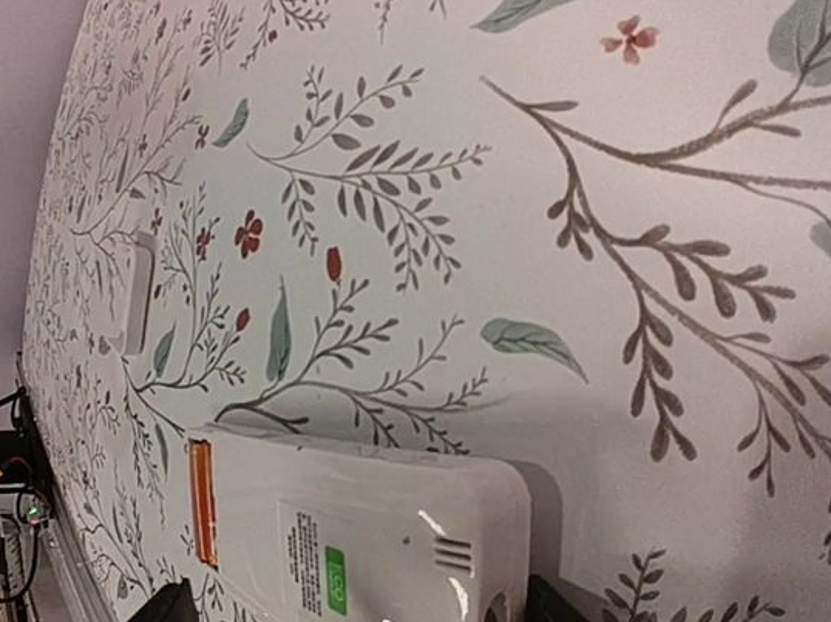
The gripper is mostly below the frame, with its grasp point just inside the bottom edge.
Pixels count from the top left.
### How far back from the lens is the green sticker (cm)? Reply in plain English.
Maybe 10.5 cm.

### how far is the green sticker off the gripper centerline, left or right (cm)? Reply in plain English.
0.4 cm to the left, more or less.

